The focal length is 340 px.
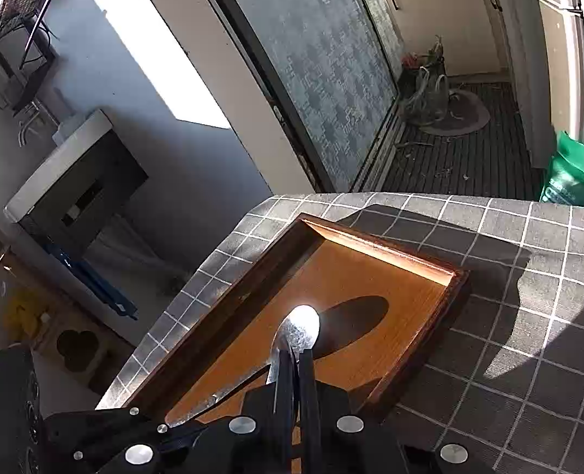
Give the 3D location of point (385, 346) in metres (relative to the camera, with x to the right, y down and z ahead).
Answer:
(0.064, 0.073, 0.211)

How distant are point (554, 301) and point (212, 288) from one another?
321mm

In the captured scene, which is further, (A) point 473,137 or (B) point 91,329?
(A) point 473,137

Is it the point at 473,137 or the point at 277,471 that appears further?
the point at 473,137

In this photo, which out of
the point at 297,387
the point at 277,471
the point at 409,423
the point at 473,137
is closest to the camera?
the point at 277,471

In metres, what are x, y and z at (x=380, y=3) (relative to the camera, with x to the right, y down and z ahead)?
(0.453, -1.239, 1.398)

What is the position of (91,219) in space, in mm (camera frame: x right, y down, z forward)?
(-519, -58, 761)

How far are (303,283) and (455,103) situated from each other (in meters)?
1.634

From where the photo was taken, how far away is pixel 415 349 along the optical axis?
183 mm

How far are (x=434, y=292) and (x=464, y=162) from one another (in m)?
1.154

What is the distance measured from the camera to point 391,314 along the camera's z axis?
22.7 cm

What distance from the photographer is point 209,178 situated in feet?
2.546

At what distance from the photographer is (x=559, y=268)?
189 mm

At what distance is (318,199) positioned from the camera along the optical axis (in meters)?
0.380

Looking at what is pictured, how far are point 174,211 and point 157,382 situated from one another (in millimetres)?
783

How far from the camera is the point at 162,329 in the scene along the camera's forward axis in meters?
0.342

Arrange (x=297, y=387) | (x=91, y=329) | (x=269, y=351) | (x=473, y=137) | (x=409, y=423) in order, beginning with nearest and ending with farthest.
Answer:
1. (x=297, y=387)
2. (x=409, y=423)
3. (x=269, y=351)
4. (x=91, y=329)
5. (x=473, y=137)

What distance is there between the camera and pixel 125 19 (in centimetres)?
47.9

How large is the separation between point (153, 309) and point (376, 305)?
3.677 feet

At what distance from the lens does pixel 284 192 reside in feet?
2.477

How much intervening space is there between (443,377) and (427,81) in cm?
151.9

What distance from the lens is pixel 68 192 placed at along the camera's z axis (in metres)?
0.696

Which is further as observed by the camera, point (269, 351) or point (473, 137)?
point (473, 137)
